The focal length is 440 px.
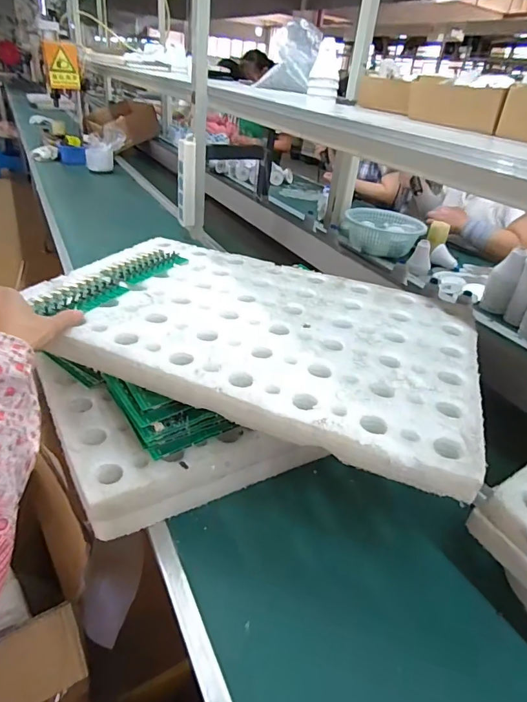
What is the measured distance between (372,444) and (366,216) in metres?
1.181

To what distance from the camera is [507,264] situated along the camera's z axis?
1.028 meters

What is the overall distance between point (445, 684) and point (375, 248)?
1.168 m

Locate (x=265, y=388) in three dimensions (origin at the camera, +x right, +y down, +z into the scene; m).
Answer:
(0.002, 0.039, 0.451)

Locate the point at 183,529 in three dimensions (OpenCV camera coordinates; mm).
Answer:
(-90, 201, 497)

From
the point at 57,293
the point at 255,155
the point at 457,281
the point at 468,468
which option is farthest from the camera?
the point at 255,155

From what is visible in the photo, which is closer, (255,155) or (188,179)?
(188,179)

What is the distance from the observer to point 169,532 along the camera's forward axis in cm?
49.0

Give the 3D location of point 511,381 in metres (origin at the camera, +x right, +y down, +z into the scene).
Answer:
(0.423, 0.052, 0.752)

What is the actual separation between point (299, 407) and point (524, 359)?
22.76 inches

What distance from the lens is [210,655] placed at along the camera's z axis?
1.293ft

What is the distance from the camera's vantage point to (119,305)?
0.558m

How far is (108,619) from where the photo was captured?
2.856ft

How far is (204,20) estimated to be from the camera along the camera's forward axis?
108.9cm

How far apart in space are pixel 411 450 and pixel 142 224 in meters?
1.250

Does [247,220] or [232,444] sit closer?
[232,444]

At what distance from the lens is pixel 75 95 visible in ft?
7.855

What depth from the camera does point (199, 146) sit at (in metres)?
1.198

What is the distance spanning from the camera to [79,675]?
70.1cm

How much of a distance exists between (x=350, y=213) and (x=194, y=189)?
1.745 feet

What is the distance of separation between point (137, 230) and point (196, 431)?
104.9 cm

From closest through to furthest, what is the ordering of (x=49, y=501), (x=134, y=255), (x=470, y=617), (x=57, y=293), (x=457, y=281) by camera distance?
(x=470, y=617), (x=57, y=293), (x=134, y=255), (x=49, y=501), (x=457, y=281)

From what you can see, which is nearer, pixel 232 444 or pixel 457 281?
pixel 232 444
